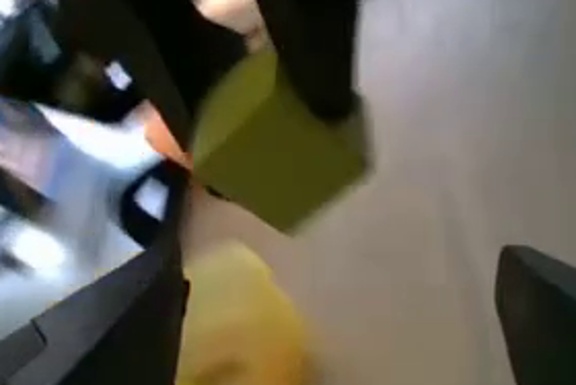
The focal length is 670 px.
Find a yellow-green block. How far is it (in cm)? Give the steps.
Pixel: (280, 159)
Opposite edges: (236, 203), (305, 108)
Span in pixels = √((305 − 236)² + (203 − 108)²) = 117 px
True span ≈ 2.8 cm
Depth = focal length × true span ÷ span in pixels = 670 × 2.8 ÷ 117 = 16.0 cm
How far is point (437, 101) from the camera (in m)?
0.446
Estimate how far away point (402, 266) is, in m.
0.378
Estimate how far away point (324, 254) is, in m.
0.422
